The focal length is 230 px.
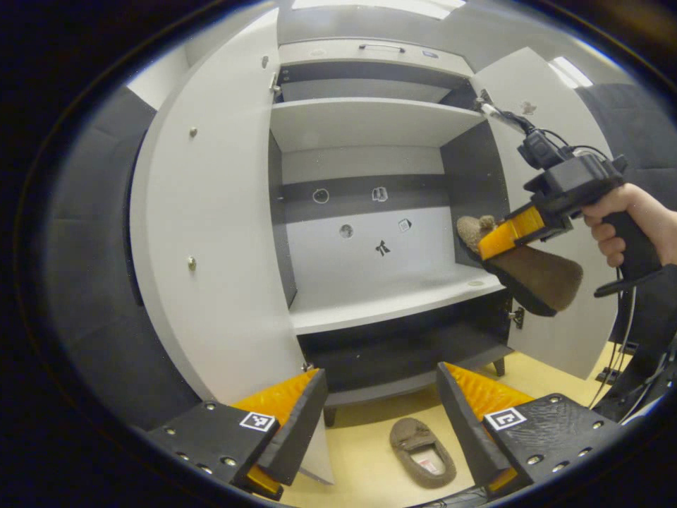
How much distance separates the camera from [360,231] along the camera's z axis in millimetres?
656

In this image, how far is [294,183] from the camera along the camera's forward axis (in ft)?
1.964

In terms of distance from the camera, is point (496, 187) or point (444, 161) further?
point (444, 161)

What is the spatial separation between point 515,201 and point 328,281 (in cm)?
55.2

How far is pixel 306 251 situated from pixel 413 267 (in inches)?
13.49

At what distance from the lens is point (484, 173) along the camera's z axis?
473 millimetres

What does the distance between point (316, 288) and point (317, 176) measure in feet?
1.197

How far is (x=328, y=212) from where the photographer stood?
623 mm

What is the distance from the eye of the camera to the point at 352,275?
660mm

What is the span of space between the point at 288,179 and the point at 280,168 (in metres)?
0.042

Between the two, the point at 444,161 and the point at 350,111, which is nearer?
the point at 350,111

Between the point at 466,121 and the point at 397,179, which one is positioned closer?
the point at 466,121

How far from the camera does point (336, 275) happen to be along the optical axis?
0.651 metres

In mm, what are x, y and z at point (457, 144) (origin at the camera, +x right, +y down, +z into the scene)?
(360, -403, 563)

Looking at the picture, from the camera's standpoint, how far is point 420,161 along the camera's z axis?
0.674 m

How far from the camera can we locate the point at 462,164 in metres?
0.559

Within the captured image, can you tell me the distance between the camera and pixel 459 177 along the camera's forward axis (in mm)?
589

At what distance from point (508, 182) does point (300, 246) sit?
1.895 feet

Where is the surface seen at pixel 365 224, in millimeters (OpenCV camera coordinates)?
(79, -101, 658)

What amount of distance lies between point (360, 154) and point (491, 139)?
0.391 m

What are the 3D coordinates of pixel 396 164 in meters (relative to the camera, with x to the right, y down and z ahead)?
(0.178, -0.331, 0.656)
